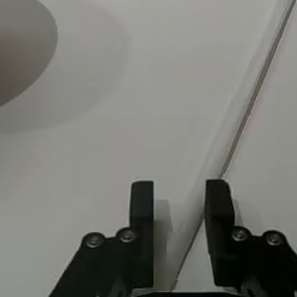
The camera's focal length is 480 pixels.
(1) Next: pixel x=92, y=124 or pixel x=262, y=16, which is closer to the camera?
Solution: Pixel x=92, y=124.
(2) Can you estimate how far the straw at x=250, y=78 is from pixel x=262, y=16? Roughly is fine.
Solution: ~45 mm.
(3) How far is the straw at x=250, y=78 from where the picture was taken? Roughly is fine.
Solution: ~221 mm.
(4) Please tell me the depth of pixel x=251, y=60 as seen from the camera. Roughly is fine.
Solution: ~227 mm.
(5) Give me the range from the camera to pixel x=258, y=161. Roughly is fine.
Solution: ~197 mm.
(6) I'd like the distance from the camera to pixel x=119, y=103. Roughly is fine.
Solution: ~216 mm.
(7) Between pixel x=20, y=106 and pixel x=18, y=215, which is nearer the lens?
Solution: Pixel x=18, y=215.
